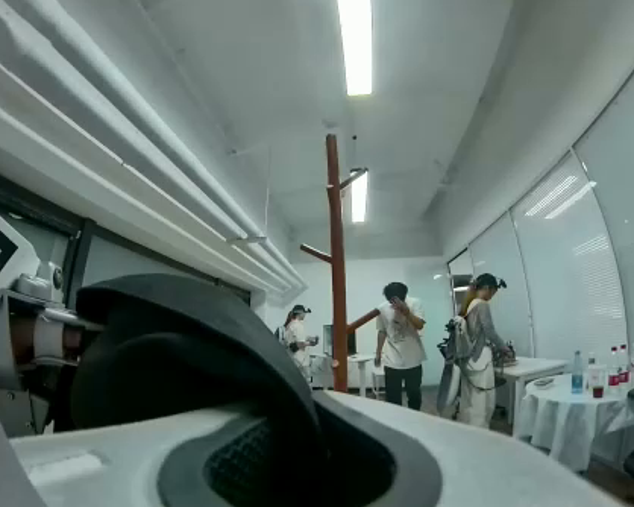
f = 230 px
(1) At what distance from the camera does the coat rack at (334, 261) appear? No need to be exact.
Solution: I'd say 58 cm.
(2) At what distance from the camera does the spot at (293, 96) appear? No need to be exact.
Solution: I'd say 225 cm.
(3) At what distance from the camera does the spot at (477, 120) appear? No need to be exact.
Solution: I'd say 259 cm.
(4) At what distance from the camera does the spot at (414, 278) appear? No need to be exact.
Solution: I'd say 443 cm.
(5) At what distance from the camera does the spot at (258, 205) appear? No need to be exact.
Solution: I'd say 349 cm.
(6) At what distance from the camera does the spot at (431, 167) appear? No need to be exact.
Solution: I'd say 349 cm.
